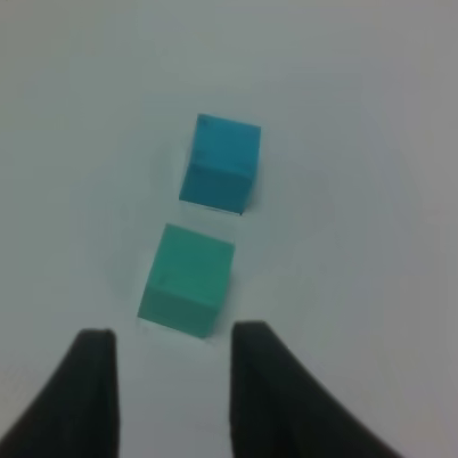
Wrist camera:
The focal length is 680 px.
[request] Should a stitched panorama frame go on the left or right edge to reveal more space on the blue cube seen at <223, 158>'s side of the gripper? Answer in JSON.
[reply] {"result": "right"}
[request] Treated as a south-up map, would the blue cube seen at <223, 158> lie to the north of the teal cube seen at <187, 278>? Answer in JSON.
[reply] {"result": "no"}
